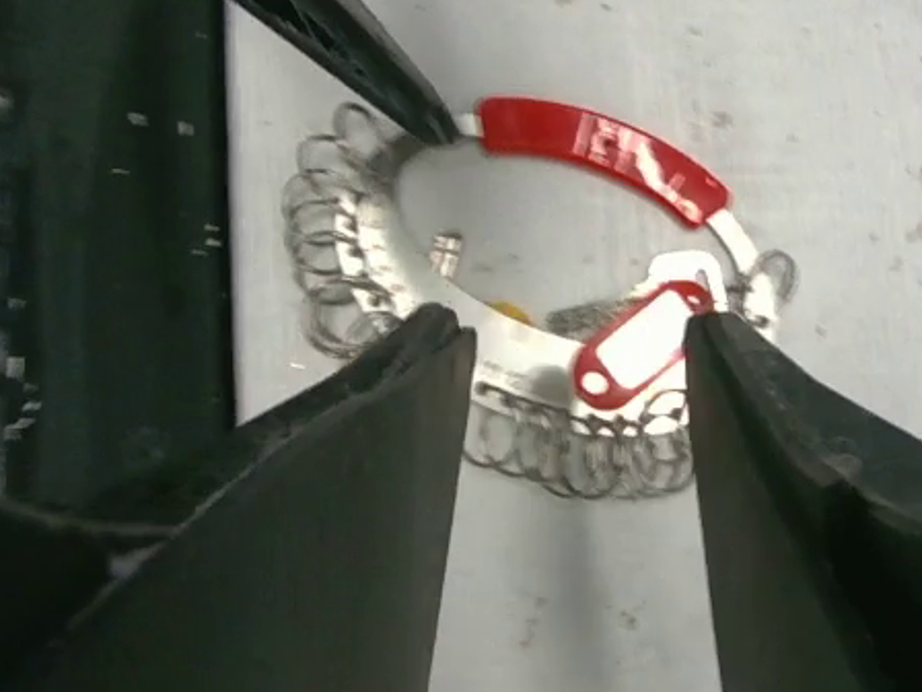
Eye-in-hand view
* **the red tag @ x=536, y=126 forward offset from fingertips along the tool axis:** 0.117 meters
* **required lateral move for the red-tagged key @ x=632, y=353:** Right
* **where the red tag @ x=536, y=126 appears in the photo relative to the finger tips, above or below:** Above
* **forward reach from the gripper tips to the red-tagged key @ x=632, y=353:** 0.058 meters
